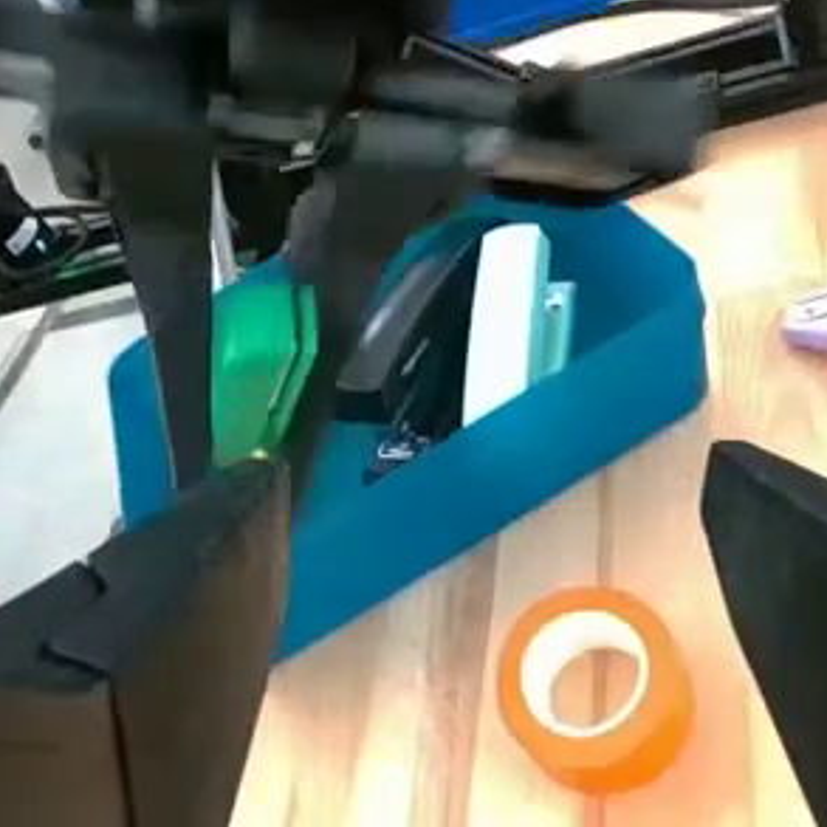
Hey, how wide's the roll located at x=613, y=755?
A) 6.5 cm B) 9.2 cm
A
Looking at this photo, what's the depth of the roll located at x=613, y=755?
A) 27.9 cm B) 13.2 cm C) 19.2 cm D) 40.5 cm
A
